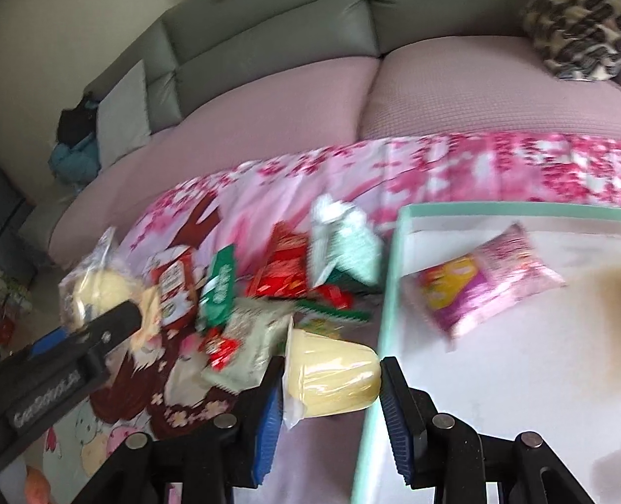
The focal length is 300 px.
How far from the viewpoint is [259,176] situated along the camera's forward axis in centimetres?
40.9

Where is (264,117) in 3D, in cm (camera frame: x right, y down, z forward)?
(-10.0, -28.6, 59.2)

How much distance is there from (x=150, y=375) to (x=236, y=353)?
0.13 metres

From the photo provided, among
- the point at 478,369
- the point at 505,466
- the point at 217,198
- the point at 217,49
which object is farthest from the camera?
the point at 217,49

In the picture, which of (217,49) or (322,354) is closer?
(322,354)

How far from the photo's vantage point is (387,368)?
0.10 meters

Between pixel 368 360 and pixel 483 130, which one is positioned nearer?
pixel 368 360

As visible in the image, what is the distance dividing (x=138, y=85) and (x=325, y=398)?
140.0 cm

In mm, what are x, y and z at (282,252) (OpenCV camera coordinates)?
(-22, 0, 235)

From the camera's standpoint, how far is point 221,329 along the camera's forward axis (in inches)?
9.81

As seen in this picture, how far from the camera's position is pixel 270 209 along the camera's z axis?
347mm

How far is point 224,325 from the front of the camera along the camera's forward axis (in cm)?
25.1

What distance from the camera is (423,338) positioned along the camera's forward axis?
190mm

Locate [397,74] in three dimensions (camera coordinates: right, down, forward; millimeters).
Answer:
(166, -366, 519)

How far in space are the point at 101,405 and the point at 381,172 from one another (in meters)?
0.43

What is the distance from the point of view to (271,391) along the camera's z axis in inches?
3.44

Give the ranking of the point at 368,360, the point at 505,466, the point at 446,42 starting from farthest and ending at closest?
the point at 446,42
the point at 368,360
the point at 505,466

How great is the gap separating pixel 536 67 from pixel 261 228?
541 mm

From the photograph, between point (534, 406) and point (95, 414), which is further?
point (95, 414)

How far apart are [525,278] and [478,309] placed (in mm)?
37

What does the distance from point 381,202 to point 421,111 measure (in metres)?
0.22

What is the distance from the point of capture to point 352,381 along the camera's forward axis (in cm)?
10.4

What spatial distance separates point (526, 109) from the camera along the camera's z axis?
30.4 centimetres
